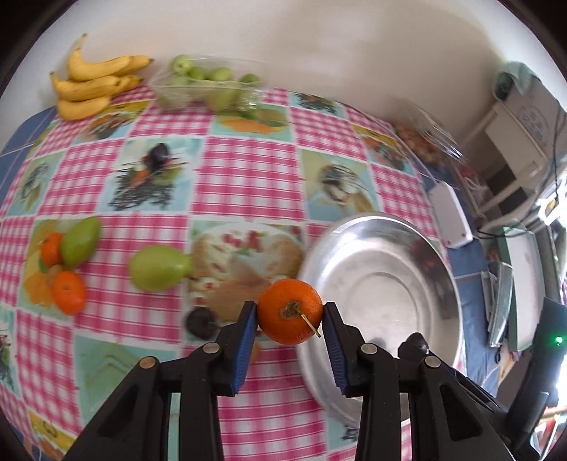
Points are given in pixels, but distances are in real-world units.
Report the point-to-point distance between point (324, 403) and point (268, 371). A rough figure will do.
=> 0.06 m
Report the point-to-point distance between point (201, 173) and point (278, 65).
A. 0.64 m
B. 0.14 m
C. 1.36 m
D. 0.30 m
=> D. 0.30 m
Report the point-to-point distance between point (394, 274) and point (238, 401).
A. 0.38 m
B. 1.06 m
C. 0.22 m
D. 0.63 m
=> C. 0.22 m
From where the camera stands, is point (268, 371) or point (228, 227) closer?
A. point (228, 227)
B. point (268, 371)
=> B. point (268, 371)
Say the depth of point (201, 173).
A. 0.05 m
B. 0.49 m
C. 0.11 m
D. 0.23 m
=> D. 0.23 m
